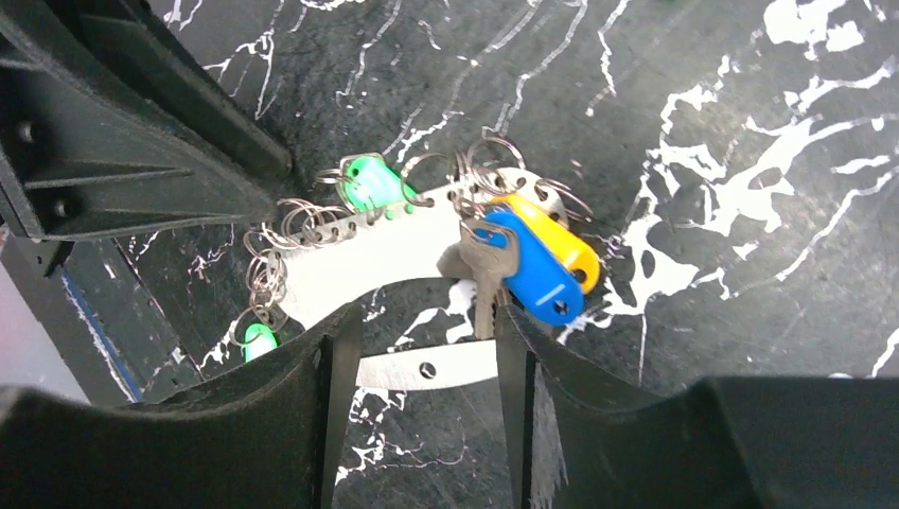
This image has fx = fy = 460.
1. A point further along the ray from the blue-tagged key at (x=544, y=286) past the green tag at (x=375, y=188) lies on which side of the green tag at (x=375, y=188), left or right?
left
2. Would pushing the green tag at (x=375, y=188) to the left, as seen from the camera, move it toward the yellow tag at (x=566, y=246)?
no
